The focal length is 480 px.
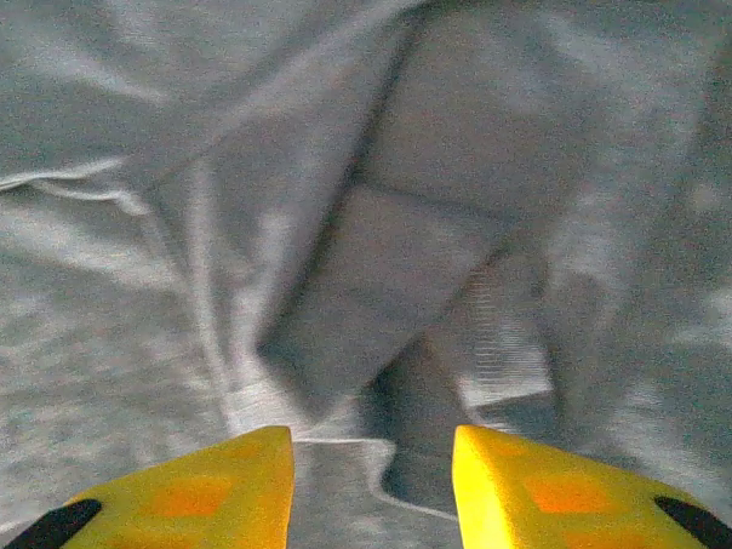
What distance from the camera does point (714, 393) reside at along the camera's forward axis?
0.531 feet

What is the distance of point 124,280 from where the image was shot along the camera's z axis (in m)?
0.20

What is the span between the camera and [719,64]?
164 mm

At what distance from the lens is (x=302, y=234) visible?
0.618ft

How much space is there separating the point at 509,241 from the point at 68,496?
8.45 inches

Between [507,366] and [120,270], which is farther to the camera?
[120,270]

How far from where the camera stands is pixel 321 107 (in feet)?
0.62

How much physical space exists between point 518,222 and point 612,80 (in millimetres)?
61

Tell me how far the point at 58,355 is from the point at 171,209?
3.28 inches

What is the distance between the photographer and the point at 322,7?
0.19m

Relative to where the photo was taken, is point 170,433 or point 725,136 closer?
point 725,136

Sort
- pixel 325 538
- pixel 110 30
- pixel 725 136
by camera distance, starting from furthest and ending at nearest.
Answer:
pixel 110 30
pixel 325 538
pixel 725 136

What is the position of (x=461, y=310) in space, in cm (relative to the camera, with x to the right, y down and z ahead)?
(3.5, 1.4, 17.7)

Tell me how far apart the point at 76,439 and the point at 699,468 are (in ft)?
0.80

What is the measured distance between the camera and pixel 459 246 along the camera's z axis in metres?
0.18

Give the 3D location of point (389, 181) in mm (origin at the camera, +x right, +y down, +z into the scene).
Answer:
(9, -36, 183)

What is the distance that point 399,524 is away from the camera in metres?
0.18

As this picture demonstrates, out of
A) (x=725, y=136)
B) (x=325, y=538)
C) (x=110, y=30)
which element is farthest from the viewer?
(x=110, y=30)

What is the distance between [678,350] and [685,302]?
1.7cm

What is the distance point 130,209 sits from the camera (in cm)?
20.2

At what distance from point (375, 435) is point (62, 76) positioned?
20.5 cm

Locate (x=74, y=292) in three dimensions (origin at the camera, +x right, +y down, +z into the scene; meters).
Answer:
(-0.128, 0.008, 0.206)

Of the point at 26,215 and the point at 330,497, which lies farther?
the point at 26,215
